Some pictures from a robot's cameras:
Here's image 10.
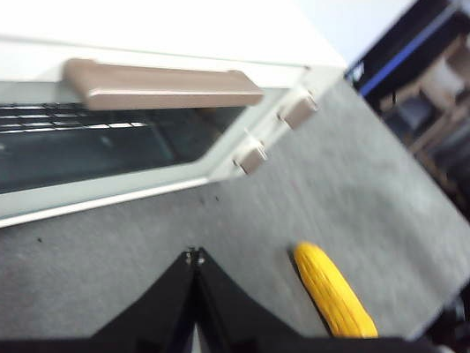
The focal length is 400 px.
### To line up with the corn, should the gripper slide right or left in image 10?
right

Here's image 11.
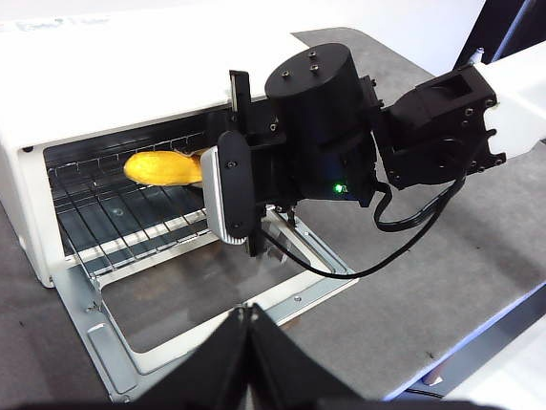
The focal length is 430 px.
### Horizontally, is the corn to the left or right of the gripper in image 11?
left

